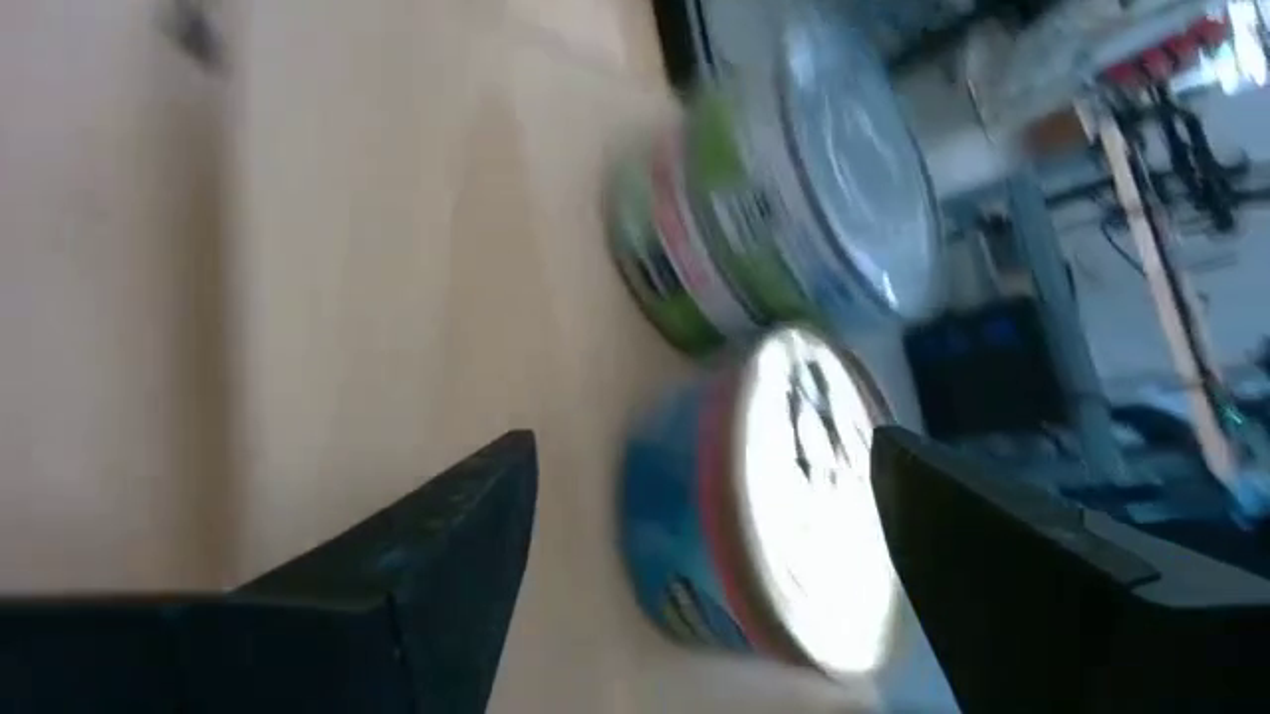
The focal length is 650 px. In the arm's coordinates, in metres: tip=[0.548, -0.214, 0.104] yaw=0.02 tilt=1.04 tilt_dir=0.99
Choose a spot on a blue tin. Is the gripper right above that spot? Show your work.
Blue tin: at (764, 498)
Where the gripper would land: (512, 510)
Offset right in the picture ~ 0.026 m
Offset up in the picture ~ -0.002 m
Picture right, in the arm's axes = (cos(yaw), sin(yaw)) = (cos(0.02), sin(0.02)) = (1.000, 0.020)
Picture up, in the arm's axes = (-sin(yaw), cos(yaw)) = (-0.020, 1.000)
Move = offset right * picture right + offset up * picture up = 0.026 * (1.000, 0.020) + (-0.002) * (-0.020, 1.000) = (0.026, -0.001) m
New position = tip + move = (0.548, -0.214) + (0.026, -0.001) = (0.574, -0.215) m
Length of the move = sqrt(0.026**2 + (-0.001)**2) = 0.026 m
Lined up (within 0.02 m)? 0.026 >= 0.02, so no
